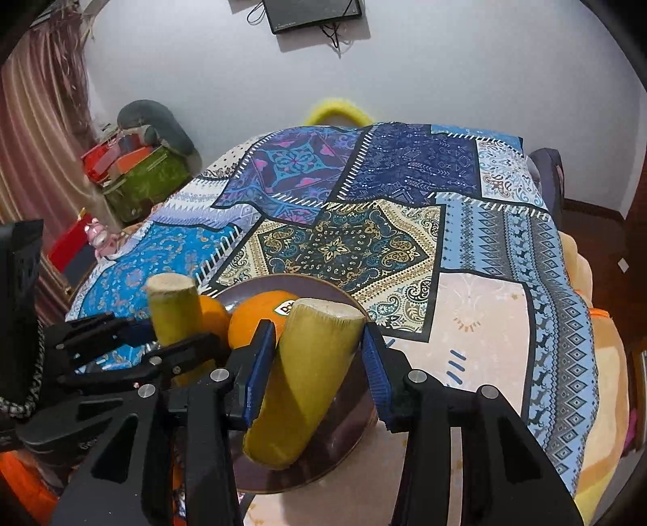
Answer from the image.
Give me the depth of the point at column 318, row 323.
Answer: About 103 mm
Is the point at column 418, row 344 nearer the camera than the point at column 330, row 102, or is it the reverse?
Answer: The point at column 418, row 344
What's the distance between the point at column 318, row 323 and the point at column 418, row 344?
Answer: About 113 mm
